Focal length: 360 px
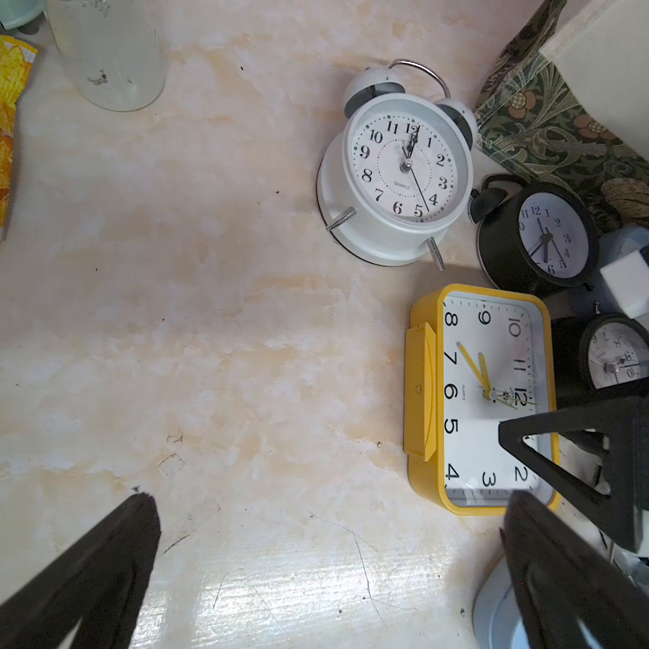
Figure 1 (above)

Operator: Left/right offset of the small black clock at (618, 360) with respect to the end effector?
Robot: Estimate: 23.7 cm to the right.
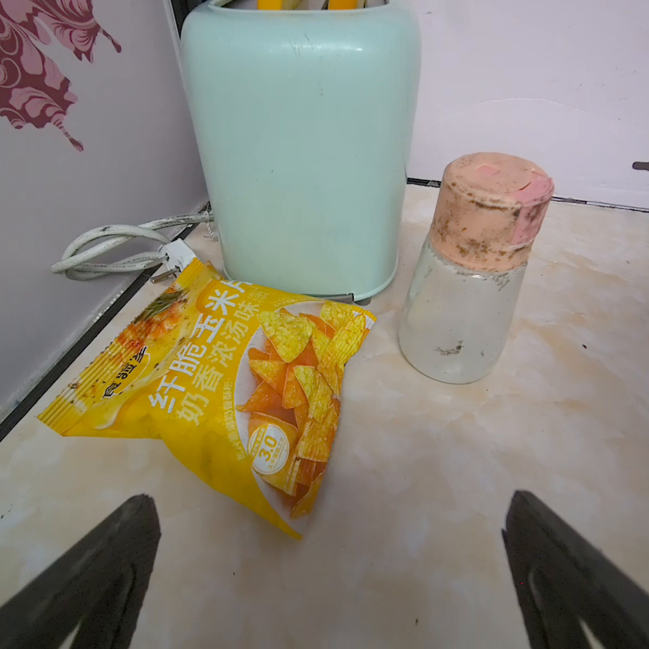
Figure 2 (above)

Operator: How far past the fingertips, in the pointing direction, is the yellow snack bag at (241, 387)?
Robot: Around 7.7 cm forward.
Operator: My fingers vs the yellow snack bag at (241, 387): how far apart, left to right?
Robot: Should be 4.0 cm to the left.
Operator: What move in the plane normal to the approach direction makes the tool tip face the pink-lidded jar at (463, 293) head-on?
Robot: 6.9 cm to the right and 1.4 cm up should do it.
